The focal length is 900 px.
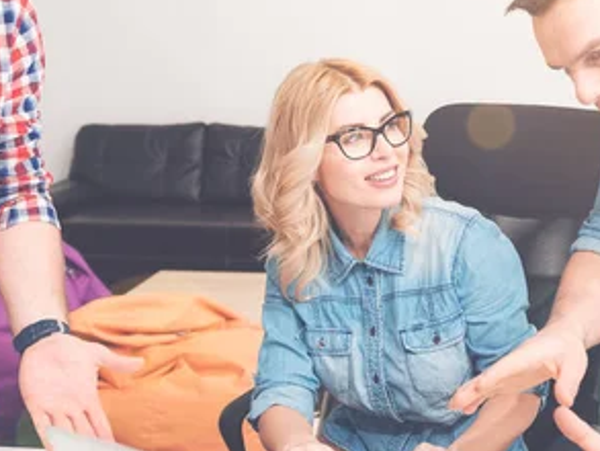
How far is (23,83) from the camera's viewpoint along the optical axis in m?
1.42

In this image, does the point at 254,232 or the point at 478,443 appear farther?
the point at 254,232

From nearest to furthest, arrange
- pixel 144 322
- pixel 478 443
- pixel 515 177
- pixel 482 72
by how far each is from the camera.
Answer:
pixel 478 443, pixel 515 177, pixel 144 322, pixel 482 72

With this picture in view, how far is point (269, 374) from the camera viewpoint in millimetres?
1429

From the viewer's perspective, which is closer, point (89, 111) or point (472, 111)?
point (472, 111)

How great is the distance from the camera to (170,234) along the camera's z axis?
3.90 m

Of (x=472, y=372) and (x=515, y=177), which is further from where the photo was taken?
(x=515, y=177)

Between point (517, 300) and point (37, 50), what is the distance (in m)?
0.86

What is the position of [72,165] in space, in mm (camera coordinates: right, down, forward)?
(-1074, -290, 4410)

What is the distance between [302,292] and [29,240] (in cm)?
41

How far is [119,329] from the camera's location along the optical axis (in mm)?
2084

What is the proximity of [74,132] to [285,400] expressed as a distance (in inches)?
128

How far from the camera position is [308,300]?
1.46m

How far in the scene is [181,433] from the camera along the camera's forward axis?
195 centimetres

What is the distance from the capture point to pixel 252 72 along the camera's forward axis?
163 inches

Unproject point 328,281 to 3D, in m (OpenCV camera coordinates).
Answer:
(0.05, 0.09, 1.47)

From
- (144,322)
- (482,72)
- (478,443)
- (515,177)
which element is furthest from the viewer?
(482,72)

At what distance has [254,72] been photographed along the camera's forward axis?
4134 mm

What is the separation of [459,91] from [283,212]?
2.50m

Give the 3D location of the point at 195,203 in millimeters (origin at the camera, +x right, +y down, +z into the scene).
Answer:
(-481, -101, 4263)

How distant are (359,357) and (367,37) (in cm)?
260

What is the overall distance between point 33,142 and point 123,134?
288 centimetres

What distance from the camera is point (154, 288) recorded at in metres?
2.78
